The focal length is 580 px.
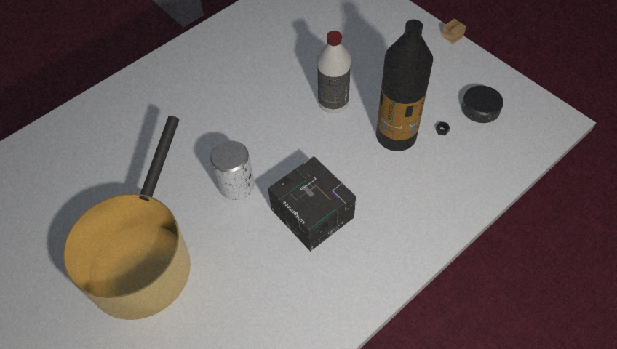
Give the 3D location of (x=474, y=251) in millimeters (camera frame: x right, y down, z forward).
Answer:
(524, 245, 1831)

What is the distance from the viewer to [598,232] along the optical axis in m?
1.856

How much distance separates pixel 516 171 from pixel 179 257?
69.5cm

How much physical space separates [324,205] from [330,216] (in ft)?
0.077

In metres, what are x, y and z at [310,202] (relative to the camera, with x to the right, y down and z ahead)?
(0.003, 0.052, 1.070)

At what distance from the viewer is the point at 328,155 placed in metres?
1.229

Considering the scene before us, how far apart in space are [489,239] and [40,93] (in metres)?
1.751

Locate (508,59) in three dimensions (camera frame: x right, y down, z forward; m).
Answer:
(0.789, -0.451, 2.277)

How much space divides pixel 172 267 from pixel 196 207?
0.668ft

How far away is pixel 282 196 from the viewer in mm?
1078

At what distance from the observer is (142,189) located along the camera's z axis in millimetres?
1058

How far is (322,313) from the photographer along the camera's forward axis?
3.409ft

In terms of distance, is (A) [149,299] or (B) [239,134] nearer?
(A) [149,299]

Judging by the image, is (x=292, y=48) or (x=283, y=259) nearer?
(x=283, y=259)

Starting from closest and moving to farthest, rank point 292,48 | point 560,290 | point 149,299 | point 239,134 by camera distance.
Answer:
1. point 149,299
2. point 239,134
3. point 292,48
4. point 560,290

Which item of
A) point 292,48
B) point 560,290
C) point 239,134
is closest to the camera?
point 239,134

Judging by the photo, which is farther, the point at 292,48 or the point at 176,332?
the point at 292,48

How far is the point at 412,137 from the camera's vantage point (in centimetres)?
120.4

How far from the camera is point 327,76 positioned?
1.195 metres

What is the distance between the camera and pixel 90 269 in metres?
1.095

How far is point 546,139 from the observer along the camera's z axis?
1.236 meters

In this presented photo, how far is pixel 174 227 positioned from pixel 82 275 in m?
0.184

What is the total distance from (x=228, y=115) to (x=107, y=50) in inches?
51.43
